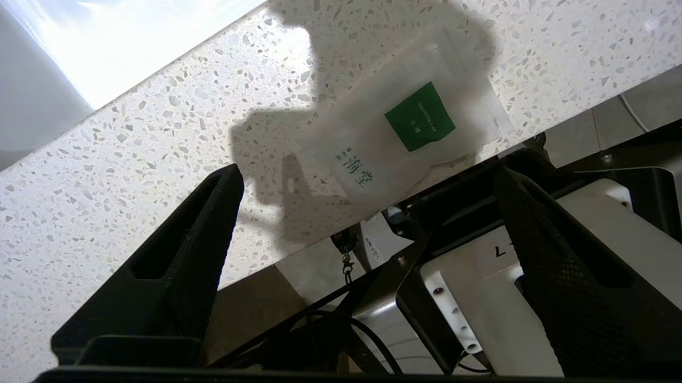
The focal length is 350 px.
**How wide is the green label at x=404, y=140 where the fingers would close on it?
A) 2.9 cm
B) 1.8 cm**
A) 2.9 cm

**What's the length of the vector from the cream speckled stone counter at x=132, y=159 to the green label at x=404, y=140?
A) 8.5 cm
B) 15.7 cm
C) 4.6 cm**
B) 15.7 cm

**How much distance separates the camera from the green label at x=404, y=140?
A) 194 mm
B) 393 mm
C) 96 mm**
A) 194 mm

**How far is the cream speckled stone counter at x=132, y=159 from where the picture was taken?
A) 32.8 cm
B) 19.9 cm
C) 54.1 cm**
B) 19.9 cm

